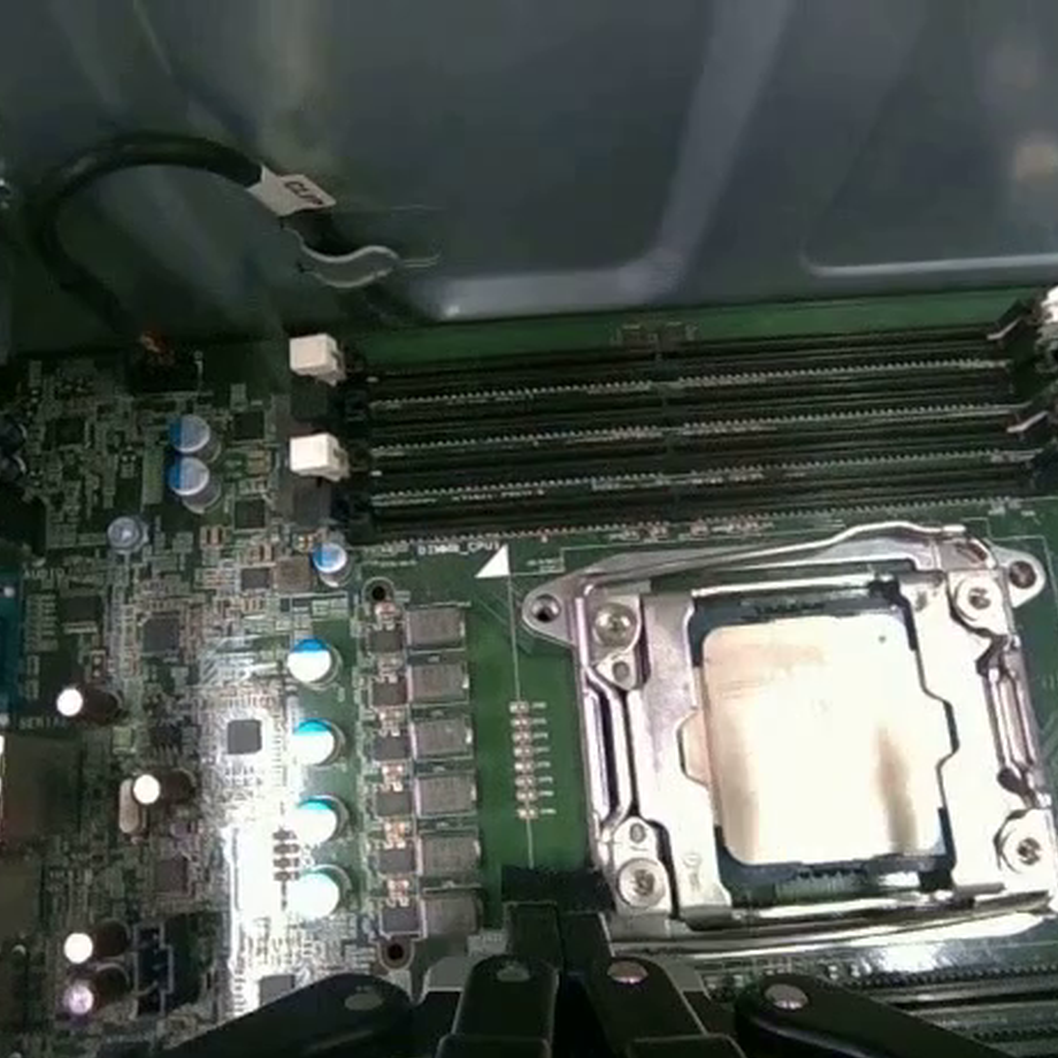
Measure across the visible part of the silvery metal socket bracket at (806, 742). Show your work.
Actual size ≈ 8.4 cm
Edge pixels: (587, 769), (1032, 716)
Apparent size = √((1032 - 587)² + (769 - 716)²) = 448 px
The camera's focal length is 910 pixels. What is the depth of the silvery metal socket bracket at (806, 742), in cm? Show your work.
Depth = focal length · actual size / apparent size = 910 · 8.4 / 448 = 17.1 cm
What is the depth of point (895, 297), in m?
0.195
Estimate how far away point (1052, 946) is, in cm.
16.5
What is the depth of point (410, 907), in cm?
16.7
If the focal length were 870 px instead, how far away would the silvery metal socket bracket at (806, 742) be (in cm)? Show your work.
Depth = focal length · actual size / apparent size = 870 · 8.4 / 448 = 16.3 cm
